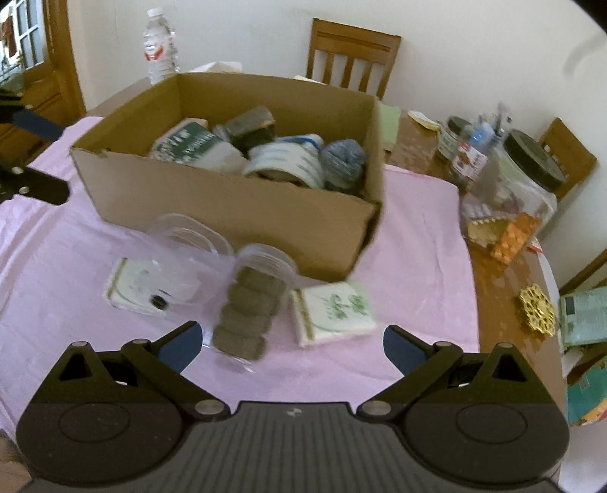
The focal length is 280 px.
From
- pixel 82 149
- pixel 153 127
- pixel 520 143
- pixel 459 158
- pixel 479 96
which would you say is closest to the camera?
pixel 82 149

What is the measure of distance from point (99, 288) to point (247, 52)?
1.32 m

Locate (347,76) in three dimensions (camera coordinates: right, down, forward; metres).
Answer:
(0.229, -0.806, 1.031)

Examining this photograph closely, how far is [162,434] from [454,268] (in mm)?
315

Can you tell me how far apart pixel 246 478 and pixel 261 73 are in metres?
1.46

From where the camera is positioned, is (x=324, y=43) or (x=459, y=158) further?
(x=324, y=43)

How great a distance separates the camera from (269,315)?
0.671ft

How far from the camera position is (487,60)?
759mm

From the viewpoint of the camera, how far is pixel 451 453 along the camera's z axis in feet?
0.12

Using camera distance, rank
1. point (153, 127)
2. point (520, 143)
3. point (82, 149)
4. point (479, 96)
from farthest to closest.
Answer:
point (479, 96), point (153, 127), point (520, 143), point (82, 149)

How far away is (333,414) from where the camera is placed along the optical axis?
0.05m

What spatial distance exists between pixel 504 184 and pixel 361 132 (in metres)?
0.19

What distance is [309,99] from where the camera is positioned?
1.044 ft

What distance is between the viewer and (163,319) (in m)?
0.22

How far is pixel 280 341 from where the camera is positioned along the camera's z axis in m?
0.22

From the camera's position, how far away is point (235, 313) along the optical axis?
0.20 metres

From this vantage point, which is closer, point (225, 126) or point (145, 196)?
point (145, 196)

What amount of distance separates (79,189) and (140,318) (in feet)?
0.79

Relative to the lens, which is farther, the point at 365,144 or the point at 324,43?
the point at 324,43

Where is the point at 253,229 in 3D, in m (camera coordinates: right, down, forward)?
(-0.032, -0.024, 0.216)

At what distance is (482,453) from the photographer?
0.114ft

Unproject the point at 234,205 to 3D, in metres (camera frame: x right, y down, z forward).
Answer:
(-0.044, -0.040, 0.198)

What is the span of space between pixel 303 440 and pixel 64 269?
313mm
